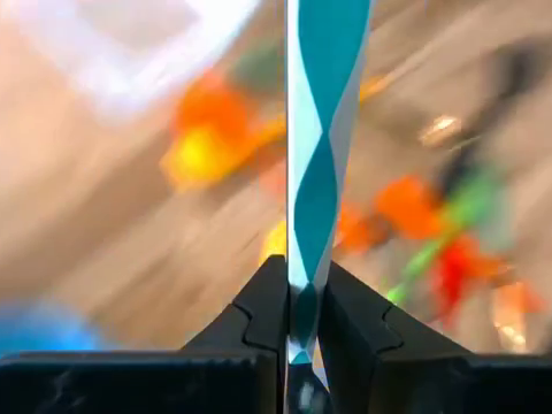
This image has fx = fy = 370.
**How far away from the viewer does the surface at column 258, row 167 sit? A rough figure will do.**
Its depth is about 33 cm.

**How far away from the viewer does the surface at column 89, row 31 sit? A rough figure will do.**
Its depth is about 31 cm.

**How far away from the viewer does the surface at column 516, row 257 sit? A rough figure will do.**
Its depth is about 42 cm.

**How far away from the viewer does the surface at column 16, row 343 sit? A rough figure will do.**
Its depth is about 25 cm.

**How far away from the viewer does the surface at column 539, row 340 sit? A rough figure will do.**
Its depth is about 40 cm.

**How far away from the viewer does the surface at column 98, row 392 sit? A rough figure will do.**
Its depth is about 3 cm.

